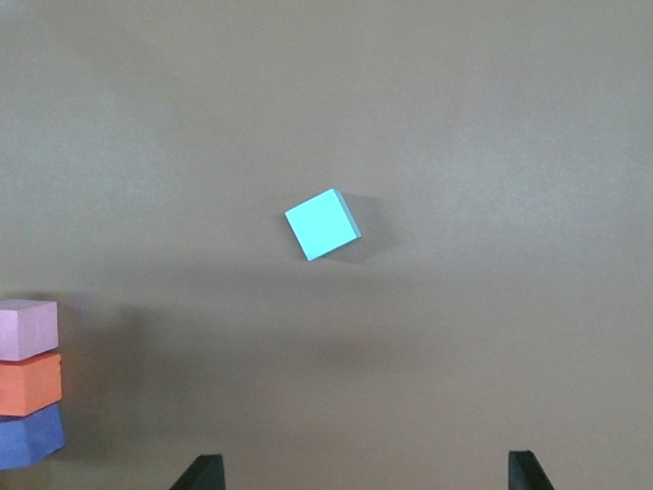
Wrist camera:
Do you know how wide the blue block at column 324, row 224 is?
That'd be about 6.3 cm.
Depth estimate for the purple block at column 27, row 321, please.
Somewhere near 56.5 cm.
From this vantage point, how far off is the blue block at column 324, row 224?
It's roughly 51.7 cm from the lens.
